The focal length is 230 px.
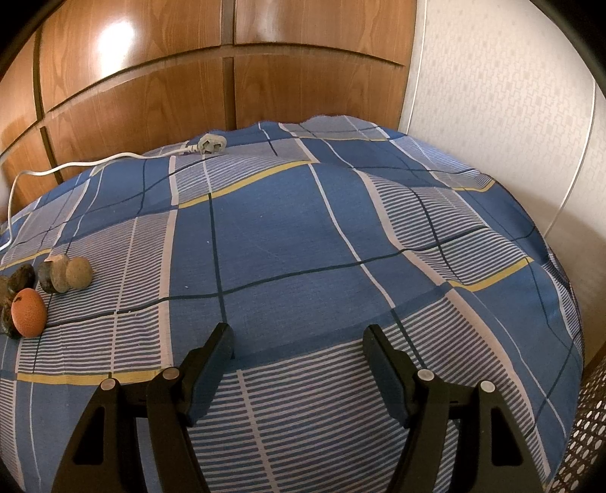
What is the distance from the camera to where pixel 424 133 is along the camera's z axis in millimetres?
408

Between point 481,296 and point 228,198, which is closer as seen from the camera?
point 481,296

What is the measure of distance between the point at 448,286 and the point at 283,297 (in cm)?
11.3

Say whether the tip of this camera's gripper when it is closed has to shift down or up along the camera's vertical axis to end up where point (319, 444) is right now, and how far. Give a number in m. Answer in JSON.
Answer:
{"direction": "down", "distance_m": 0.043}

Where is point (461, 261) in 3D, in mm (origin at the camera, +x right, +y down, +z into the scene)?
(135, -3, 159)

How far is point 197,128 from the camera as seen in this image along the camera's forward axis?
1.105 ft

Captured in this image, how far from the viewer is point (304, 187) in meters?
0.190

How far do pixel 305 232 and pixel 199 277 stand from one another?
0.084m

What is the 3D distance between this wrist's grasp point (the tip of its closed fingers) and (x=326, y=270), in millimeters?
43

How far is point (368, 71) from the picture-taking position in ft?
1.108

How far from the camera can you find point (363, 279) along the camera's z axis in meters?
0.147

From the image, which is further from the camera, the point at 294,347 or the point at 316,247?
the point at 316,247

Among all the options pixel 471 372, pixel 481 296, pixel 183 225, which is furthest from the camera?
pixel 183 225

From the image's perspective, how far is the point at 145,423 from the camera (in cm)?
7.8

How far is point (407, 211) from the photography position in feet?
0.576

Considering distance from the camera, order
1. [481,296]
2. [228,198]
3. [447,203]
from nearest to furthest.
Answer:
[481,296], [228,198], [447,203]

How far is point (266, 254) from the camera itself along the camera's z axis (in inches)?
6.26

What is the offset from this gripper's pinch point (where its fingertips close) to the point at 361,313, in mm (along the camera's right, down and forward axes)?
(36, -8, 1)

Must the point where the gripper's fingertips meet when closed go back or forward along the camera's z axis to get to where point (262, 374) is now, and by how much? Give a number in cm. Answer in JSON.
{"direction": "back", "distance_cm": 2.5}

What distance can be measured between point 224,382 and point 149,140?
42.0 centimetres

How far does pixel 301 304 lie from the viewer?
0.437 ft

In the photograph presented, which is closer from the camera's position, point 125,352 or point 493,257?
point 125,352

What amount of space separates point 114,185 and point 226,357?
0.277 metres

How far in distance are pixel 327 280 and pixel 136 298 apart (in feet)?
0.419

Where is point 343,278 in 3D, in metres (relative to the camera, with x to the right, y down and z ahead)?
(0.029, 0.008, 0.148)

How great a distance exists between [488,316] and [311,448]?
140 millimetres

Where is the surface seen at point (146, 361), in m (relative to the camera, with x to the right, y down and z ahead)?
(-0.083, 0.053, 0.100)
